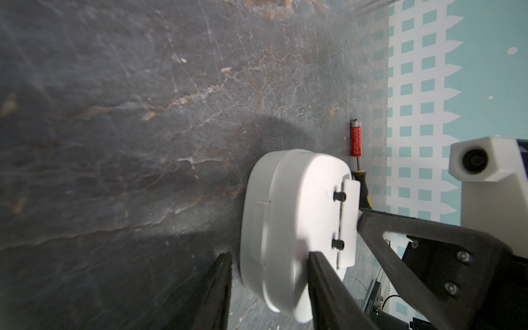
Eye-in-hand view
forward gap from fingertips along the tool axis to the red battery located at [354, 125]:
19.8cm
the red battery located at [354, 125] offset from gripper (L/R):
right 12.8cm
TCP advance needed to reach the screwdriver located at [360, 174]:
17.7cm
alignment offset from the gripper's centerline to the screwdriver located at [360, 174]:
right 14.2cm / down 5.6cm
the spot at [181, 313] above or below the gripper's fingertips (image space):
below
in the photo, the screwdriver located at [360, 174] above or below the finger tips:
above
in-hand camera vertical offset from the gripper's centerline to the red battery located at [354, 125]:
up 0.9cm
